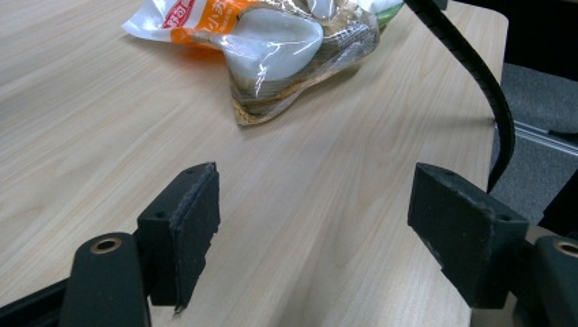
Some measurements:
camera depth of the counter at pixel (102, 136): 212 mm
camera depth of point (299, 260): 162 mm
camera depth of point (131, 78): 254 mm
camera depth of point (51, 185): 185 mm
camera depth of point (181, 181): 85 mm
